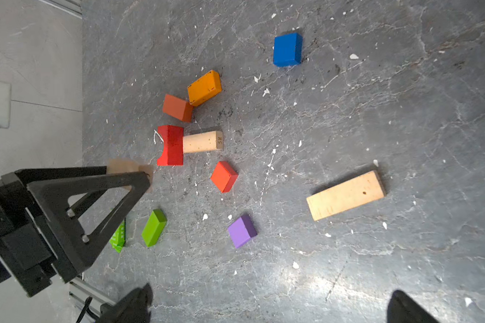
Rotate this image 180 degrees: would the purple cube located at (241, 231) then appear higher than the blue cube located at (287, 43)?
yes
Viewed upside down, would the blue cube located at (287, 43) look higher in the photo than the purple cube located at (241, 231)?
no
